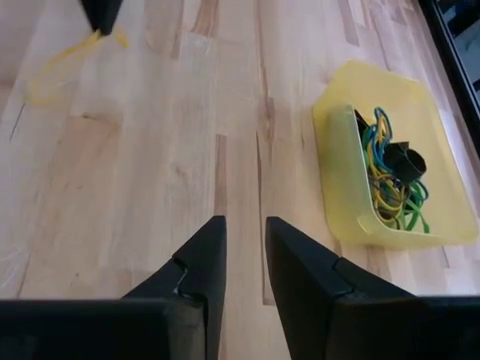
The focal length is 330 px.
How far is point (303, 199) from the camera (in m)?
0.323
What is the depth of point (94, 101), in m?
0.285
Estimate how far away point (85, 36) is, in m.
0.310
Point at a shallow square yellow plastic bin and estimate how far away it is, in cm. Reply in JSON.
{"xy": [365, 88], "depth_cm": 36.2}
